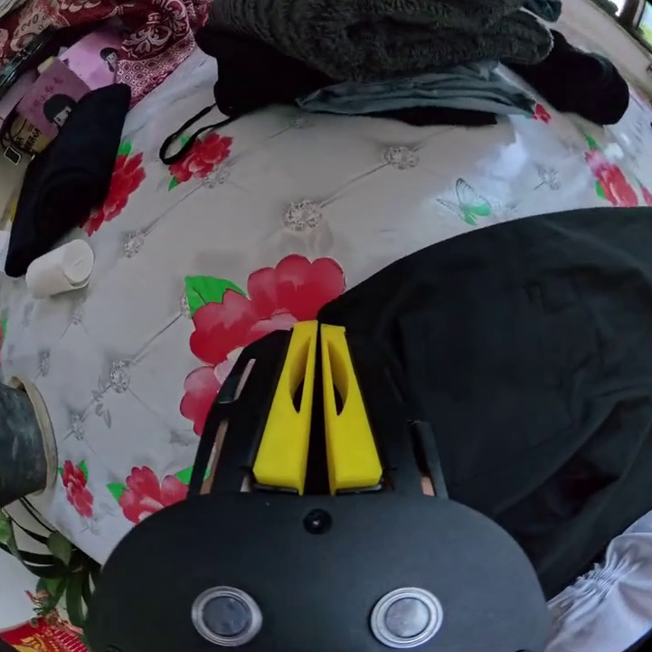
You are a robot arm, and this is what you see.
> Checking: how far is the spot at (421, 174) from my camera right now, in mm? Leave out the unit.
235
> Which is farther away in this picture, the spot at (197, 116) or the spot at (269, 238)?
spot at (197, 116)
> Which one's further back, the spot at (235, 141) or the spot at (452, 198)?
spot at (235, 141)
